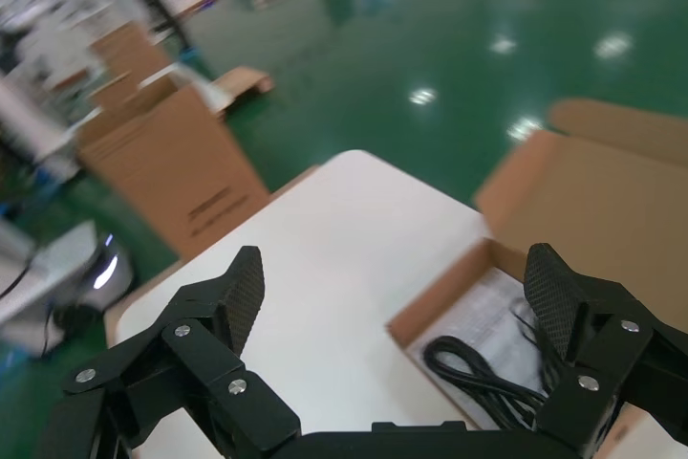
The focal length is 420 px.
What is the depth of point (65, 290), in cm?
198.2
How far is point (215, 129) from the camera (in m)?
1.430
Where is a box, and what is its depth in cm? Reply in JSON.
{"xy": [159, 147], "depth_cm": 133.5}
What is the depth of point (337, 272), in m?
0.666
